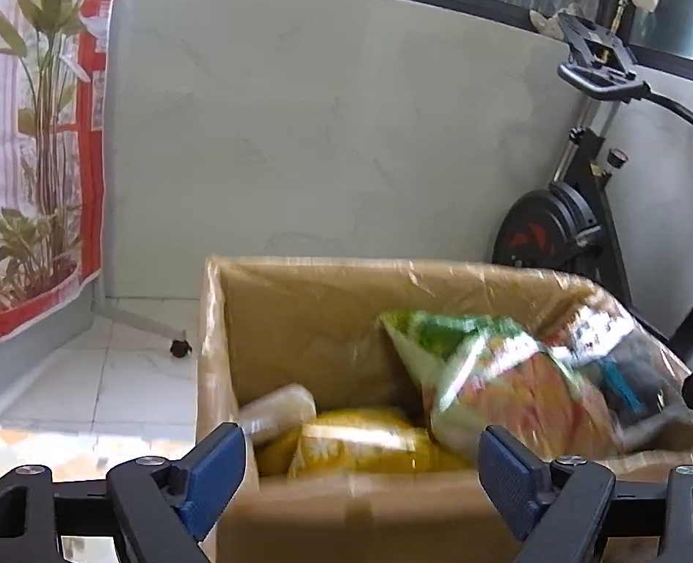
* **depth to the open brown cardboard box @ column 370, row 525:** 0.18 m
* **pixel column 114, row 51 depth estimate:** 1.30 m
* **shallower of pixel column 196, row 120 and pixel column 571, row 75:** pixel column 571, row 75
* **pixel column 300, row 86 camera range:** 1.46 m
* **depth of pixel column 594, row 174:** 1.29 m
